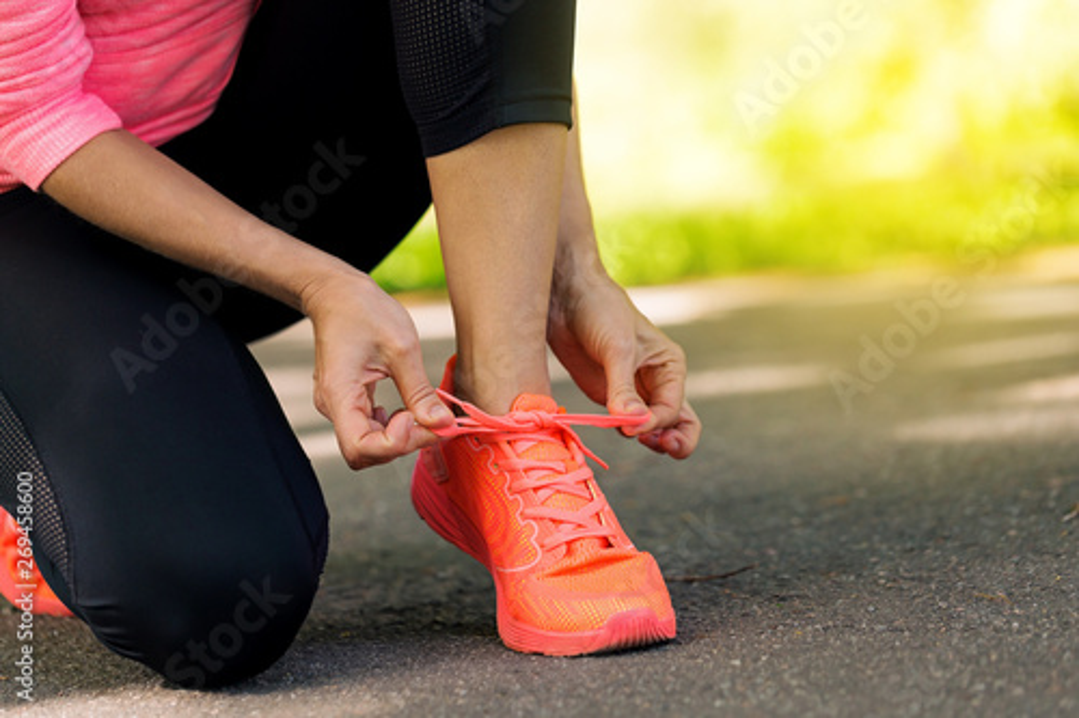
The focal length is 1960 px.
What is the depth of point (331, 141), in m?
1.345
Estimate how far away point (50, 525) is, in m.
1.127
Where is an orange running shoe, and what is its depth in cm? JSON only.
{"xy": [542, 529], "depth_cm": 116.4}
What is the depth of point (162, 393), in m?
1.133
